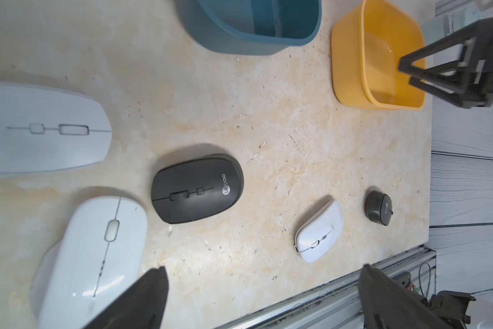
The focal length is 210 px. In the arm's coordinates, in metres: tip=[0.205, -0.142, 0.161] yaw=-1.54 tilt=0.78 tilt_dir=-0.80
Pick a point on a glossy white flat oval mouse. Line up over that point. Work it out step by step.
Glossy white flat oval mouse: at (99, 249)
Where the gripper would land: (174, 212)
Gap right in the picture ≈ -0.058 m
Gap up in the picture ≈ -0.017 m
Picture right, in the arm's axes = (cos(yaw), sin(yaw)) = (cos(-1.54), sin(-1.54)) = (0.031, -1.000)
Picture up, in the arm's axes = (-sin(yaw), cos(yaw)) = (1.000, 0.031)
Move = gap right * picture right + gap up * picture up = -0.058 * (0.031, -1.000) + (-0.017) * (1.000, 0.031) = (-0.019, 0.057) m
Target = tip + move = (0.205, -0.142) + (-0.019, 0.057) = (0.186, -0.085) m
Distance to move = sqrt((-0.019)^2 + 0.057^2) = 0.060 m
Lined up to begin with (within 0.02 m)? 0.060 >= 0.02, so no
